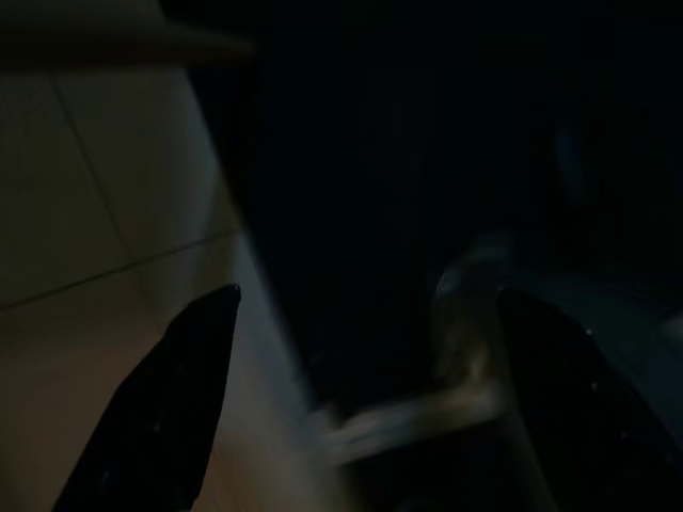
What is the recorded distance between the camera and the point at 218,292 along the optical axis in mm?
99

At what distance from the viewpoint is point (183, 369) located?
0.248 ft

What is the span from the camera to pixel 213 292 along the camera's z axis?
99mm
